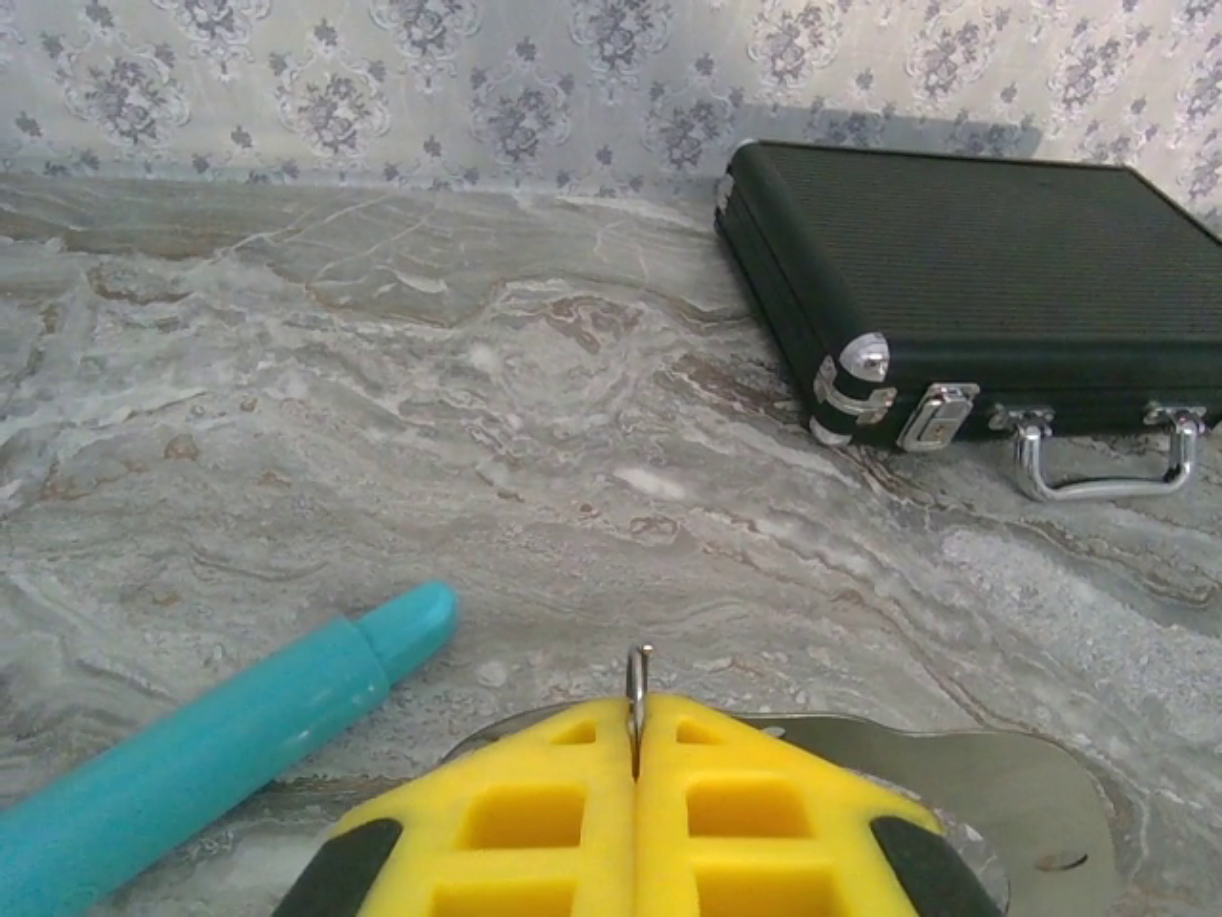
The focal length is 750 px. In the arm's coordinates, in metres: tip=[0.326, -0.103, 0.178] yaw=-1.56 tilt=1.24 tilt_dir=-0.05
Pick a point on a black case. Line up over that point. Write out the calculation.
Black case: at (944, 297)
Going straight down, the gripper lands: below the image
Offset right in the image ~ 0.166 m
Offset up in the image ~ 0.268 m
Image right, in the arm's axes = (cos(yaw), sin(yaw)) = (cos(-1.56), sin(-1.56)) = (0.011, -1.000)
Image up, in the arm's axes = (-sin(yaw), cos(yaw)) = (1.000, 0.011)
Move = offset right * image right + offset up * image up = 0.166 * (0.011, -1.000) + 0.268 * (1.000, 0.011) = (0.270, -0.163) m
New position = tip + move = (0.326, -0.103) + (0.270, -0.163) = (0.596, -0.266) m
Length of the move = sqrt(0.270**2 + (-0.163)**2) = 0.315 m
Lined up to begin with (within 0.02 m)? 0.315 >= 0.02, so no
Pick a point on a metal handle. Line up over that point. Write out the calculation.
Metal handle: at (1033, 428)
Going straight down, the gripper lands: below the image
Offset right in the image ~ 0.216 m
Offset up in the image ~ 0.224 m
Image right, in the arm's axes = (cos(yaw), sin(yaw)) = (cos(-1.56), sin(-1.56)) = (0.011, -1.000)
Image up, in the arm's axes = (-sin(yaw), cos(yaw)) = (1.000, 0.011)
Move = offset right * image right + offset up * image up = 0.216 * (0.011, -1.000) + 0.224 * (1.000, 0.011) = (0.226, -0.214) m
New position = tip + move = (0.326, -0.103) + (0.226, -0.214) = (0.552, -0.317) m
Length of the move = sqrt(0.226**2 + (-0.214)**2) = 0.311 m
Lined up to begin with (within 0.02 m)? 0.311 >= 0.02, so no
